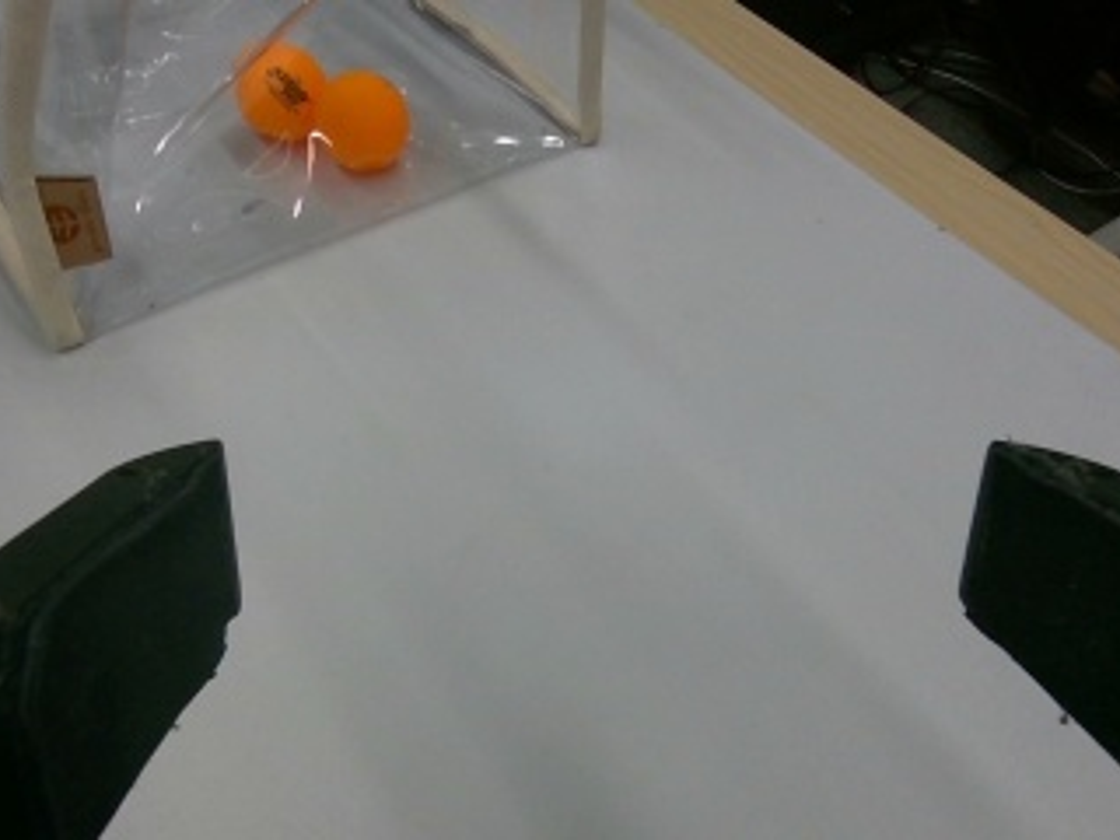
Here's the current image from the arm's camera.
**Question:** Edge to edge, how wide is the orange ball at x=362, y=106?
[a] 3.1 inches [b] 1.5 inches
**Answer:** b

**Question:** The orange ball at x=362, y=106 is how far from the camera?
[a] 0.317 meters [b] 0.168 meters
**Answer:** a

